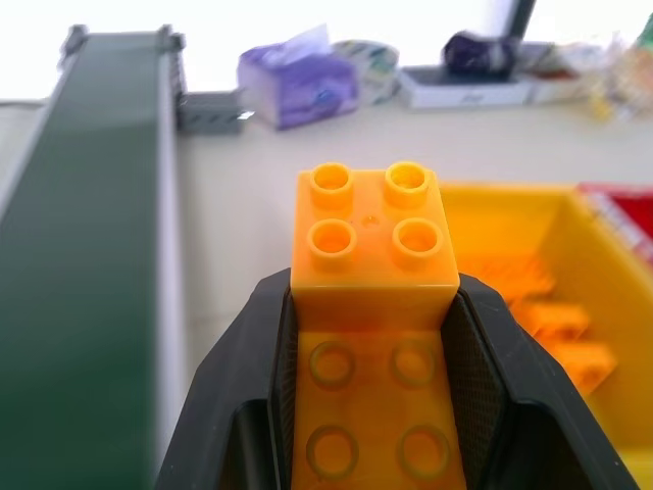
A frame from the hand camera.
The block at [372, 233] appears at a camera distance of 0.085 m.
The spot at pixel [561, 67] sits 0.557 m from the camera.
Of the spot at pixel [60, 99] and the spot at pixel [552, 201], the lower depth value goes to the spot at pixel [552, 201].
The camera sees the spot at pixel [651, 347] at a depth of 0.192 m.
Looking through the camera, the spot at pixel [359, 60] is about 0.508 m away.
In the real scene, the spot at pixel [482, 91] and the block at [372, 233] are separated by 0.541 m, point to point.
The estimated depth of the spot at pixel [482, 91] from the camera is 0.542 m.
